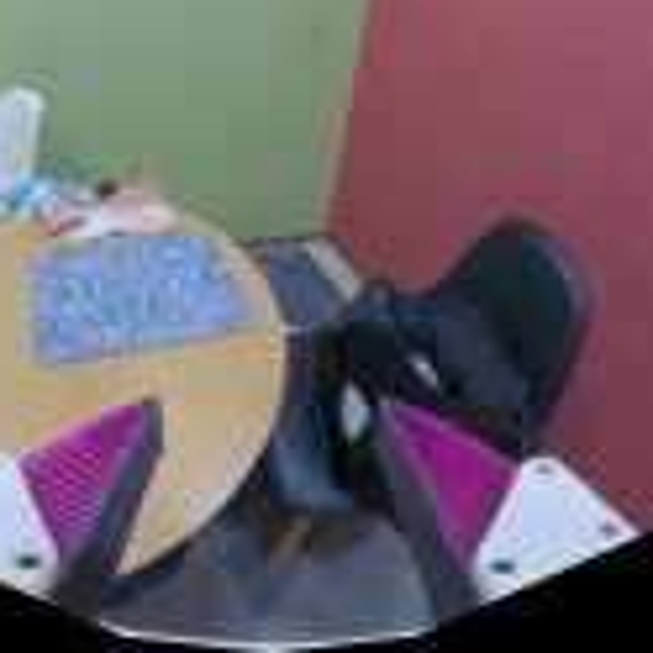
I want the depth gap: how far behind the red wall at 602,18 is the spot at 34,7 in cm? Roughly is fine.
Approx. 12 cm
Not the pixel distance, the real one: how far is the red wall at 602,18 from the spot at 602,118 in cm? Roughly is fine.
Approx. 27 cm
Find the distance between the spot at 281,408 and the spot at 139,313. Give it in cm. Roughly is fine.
Approx. 40 cm
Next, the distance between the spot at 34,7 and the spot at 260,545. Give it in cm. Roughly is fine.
Approx. 170 cm
